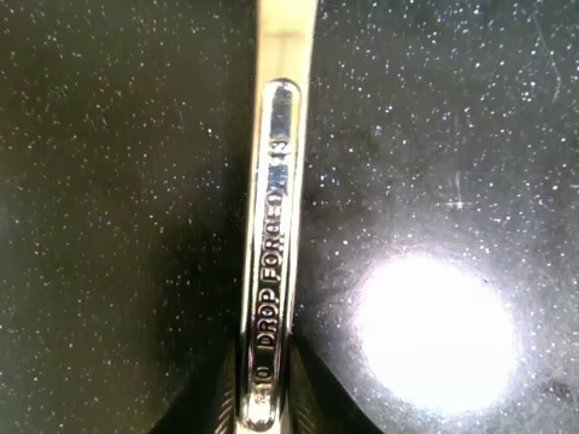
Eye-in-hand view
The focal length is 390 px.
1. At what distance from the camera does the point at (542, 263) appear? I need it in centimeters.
approximately 10.6 centimeters
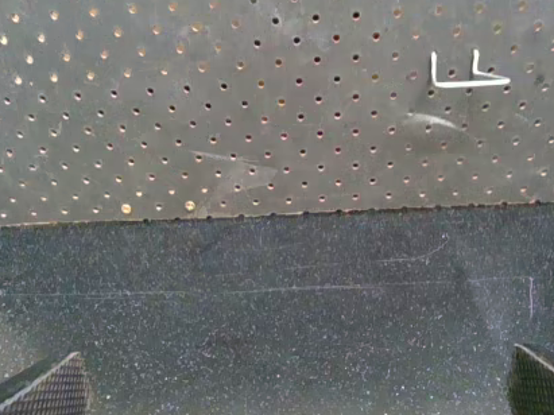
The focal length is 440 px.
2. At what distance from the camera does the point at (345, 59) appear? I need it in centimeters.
approximately 29.0 centimeters
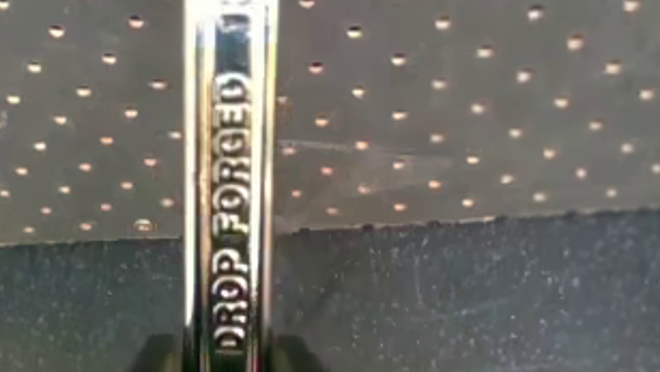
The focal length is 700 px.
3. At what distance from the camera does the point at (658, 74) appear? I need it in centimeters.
approximately 23.2 centimeters
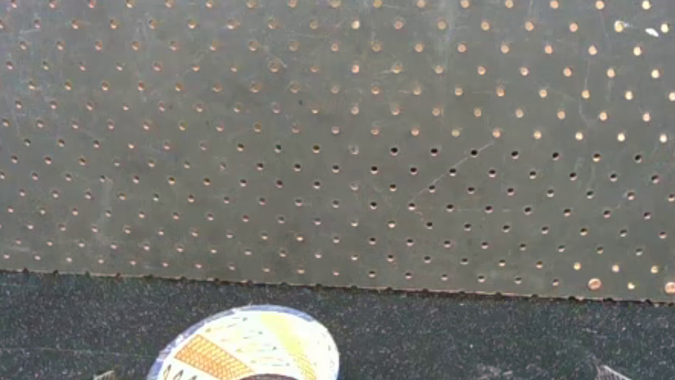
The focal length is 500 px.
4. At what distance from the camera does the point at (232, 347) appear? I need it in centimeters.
approximately 27.6 centimeters
